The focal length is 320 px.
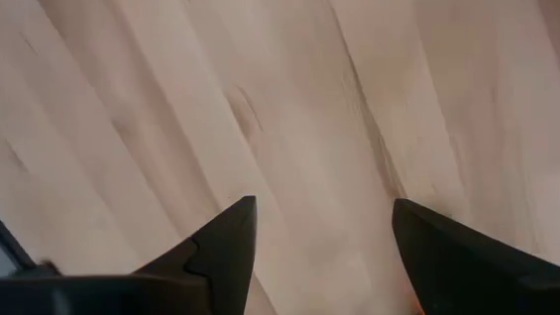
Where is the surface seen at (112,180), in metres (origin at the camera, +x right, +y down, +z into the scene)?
(-0.138, 0.019, 0.268)

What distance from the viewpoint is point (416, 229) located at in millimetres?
90

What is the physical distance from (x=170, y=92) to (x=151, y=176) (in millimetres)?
72

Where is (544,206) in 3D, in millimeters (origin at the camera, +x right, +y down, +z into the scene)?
(204, 38, 239)

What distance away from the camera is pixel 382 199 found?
250mm

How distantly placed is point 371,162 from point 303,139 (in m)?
0.054

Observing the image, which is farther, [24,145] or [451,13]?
[24,145]

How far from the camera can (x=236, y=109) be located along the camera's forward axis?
23.7cm

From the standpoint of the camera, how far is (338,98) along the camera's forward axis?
22.7 centimetres

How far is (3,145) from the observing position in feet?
0.877

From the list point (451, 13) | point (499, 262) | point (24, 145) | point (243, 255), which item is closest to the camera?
point (499, 262)

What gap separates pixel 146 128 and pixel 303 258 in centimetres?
16.6

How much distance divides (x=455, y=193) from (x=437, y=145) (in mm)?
43

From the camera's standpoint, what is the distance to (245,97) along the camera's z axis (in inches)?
9.21

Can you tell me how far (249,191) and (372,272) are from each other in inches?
4.99

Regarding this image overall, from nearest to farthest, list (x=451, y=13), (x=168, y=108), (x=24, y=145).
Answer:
1. (x=451, y=13)
2. (x=168, y=108)
3. (x=24, y=145)

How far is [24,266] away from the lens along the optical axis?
308mm

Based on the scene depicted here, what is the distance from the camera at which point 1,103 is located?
0.838ft

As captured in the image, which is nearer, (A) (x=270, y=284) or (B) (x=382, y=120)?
(B) (x=382, y=120)

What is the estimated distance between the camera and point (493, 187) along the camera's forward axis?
9.35 inches

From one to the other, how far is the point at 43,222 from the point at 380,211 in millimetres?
292

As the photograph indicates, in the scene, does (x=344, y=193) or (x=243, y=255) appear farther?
(x=344, y=193)

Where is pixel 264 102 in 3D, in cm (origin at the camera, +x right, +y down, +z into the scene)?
(-1.1, -4.0, 23.4)
